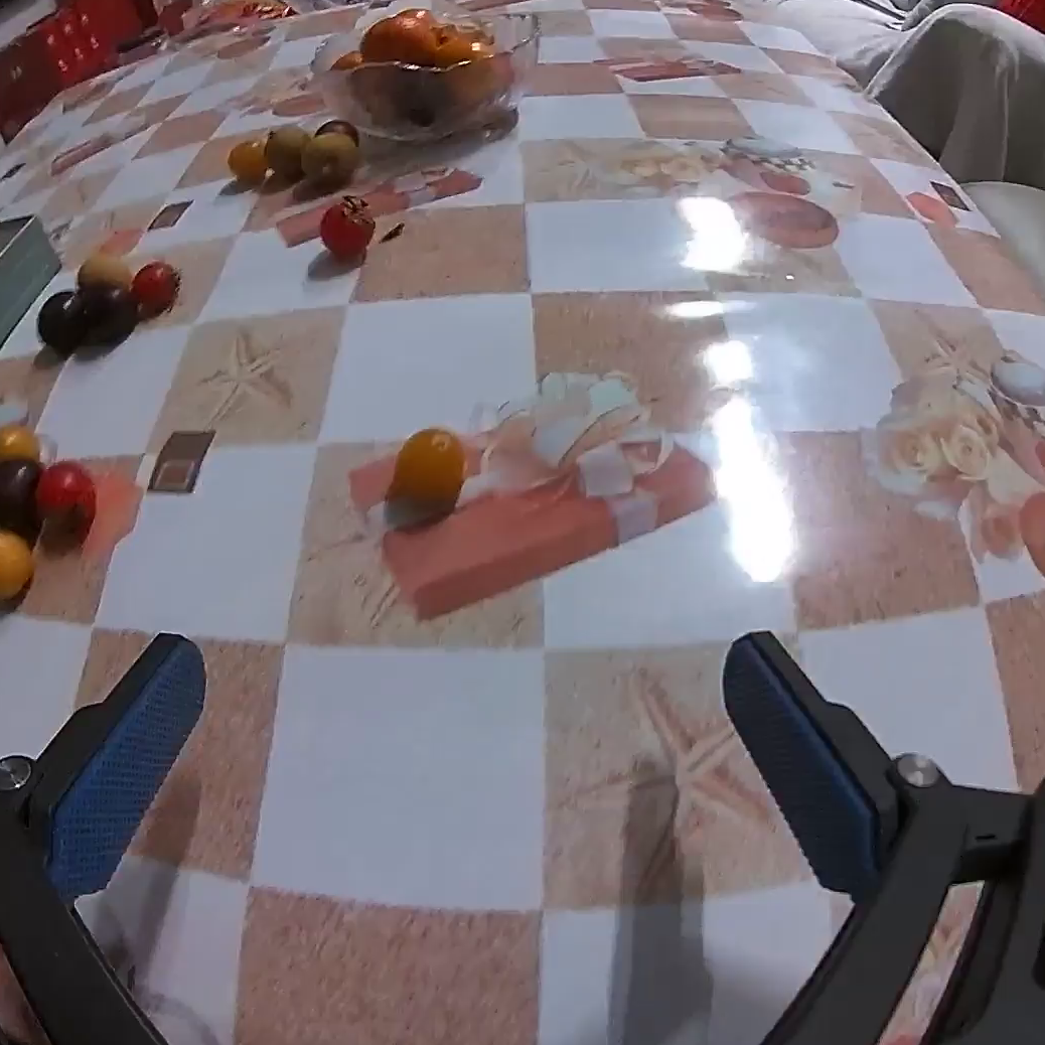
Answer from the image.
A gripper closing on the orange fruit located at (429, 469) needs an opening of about 0.019 metres.
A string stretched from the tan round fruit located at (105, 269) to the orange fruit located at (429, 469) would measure 0.189 metres.
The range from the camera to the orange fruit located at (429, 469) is 0.160 metres.
